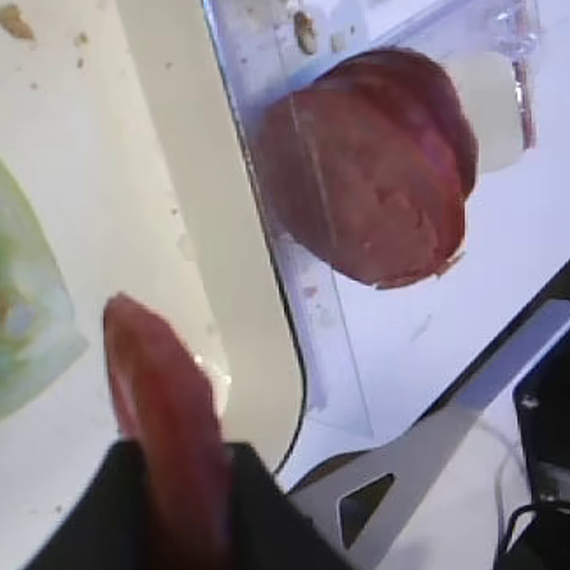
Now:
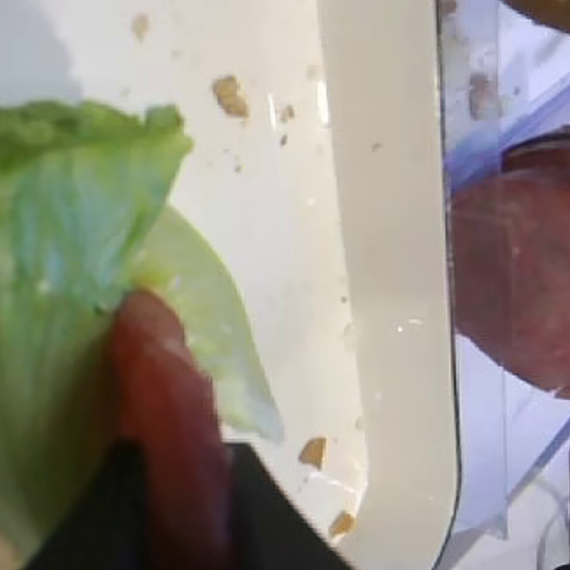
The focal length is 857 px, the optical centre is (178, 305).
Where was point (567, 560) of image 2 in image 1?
[527, 501]
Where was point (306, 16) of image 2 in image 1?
out of view
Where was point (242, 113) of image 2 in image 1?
[29, 36]
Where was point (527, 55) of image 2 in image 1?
out of view
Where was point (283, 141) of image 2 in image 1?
[79, 63]
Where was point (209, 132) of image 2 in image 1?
out of view
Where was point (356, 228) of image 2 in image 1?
[171, 144]
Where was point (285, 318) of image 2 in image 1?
[108, 223]
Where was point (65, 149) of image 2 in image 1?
out of view
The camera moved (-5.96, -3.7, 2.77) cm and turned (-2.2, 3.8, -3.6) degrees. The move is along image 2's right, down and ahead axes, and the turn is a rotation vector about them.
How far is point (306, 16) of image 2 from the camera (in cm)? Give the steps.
In image 1: out of view, so can't triangulate
Depth ≈ 18.7 cm
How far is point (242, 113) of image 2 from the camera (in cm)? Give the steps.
In image 1: (29, 36)
Lens distortion: small
Without the rotation = (29, 36) rotated by (2.2, -3.8, 3.6) degrees = (-14, -15)
Shift in x = -14 - 242 = -256 px
Pixels from centre = -14 - 178 = -192 px
Depth = (focal length × move right - pixels from centre × move ahead) / shift = (857 × (-5.96) - (-192) × 2.77) / (-256) = (-5107.72 - (-531.84)) / (-256) = -4575.88 / (-256) = 17.9 cm
